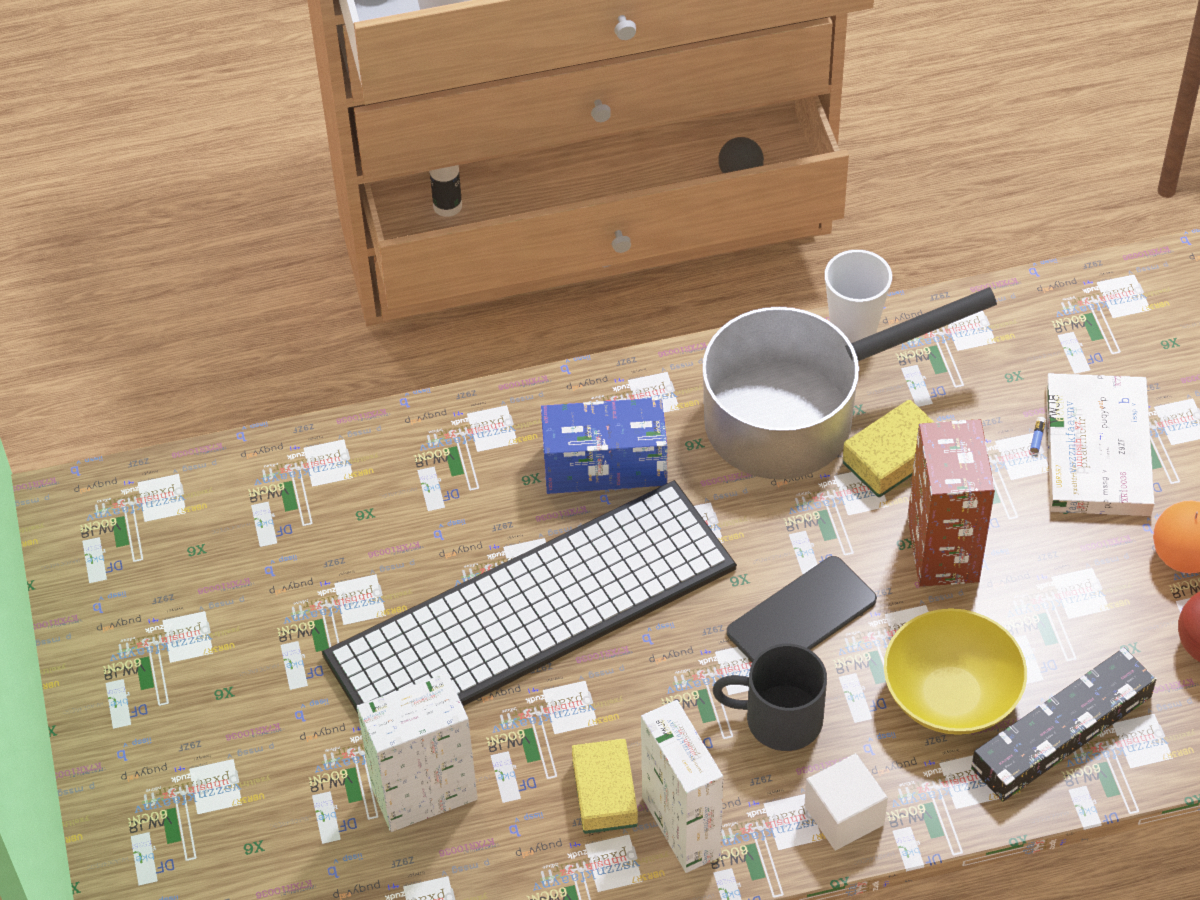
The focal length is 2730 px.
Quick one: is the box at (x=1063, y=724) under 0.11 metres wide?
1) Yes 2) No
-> 1
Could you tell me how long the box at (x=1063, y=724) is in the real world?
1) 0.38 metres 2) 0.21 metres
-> 2
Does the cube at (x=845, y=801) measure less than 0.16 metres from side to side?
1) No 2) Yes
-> 2
